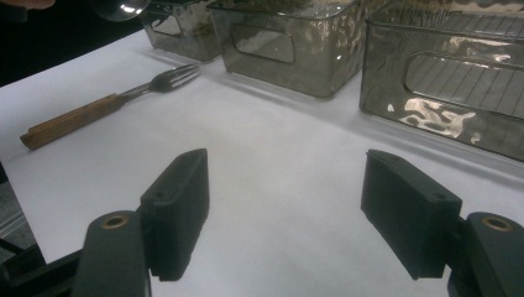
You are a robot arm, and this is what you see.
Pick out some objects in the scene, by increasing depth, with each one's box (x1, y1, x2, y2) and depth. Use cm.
1. clear gray plastic bin: [360, 0, 524, 161], 18.3 cm
2. clear gray plastic bin: [208, 0, 387, 98], 22.9 cm
3. fork with wooden handle: [20, 64, 199, 150], 27.9 cm
4. clear gray plastic bin: [140, 0, 220, 62], 34.4 cm

